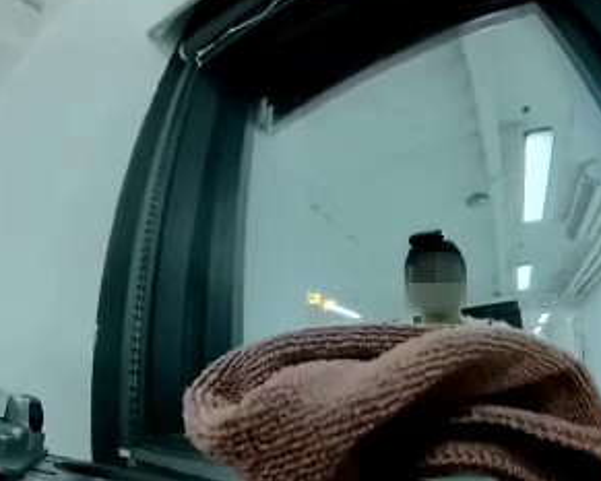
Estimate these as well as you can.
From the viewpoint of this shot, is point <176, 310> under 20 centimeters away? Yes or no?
no
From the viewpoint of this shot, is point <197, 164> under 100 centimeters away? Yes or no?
yes
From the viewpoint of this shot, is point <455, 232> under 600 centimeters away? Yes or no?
yes
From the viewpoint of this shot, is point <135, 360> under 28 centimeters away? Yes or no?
no
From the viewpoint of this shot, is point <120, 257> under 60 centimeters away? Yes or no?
yes
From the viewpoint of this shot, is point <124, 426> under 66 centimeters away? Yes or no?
yes
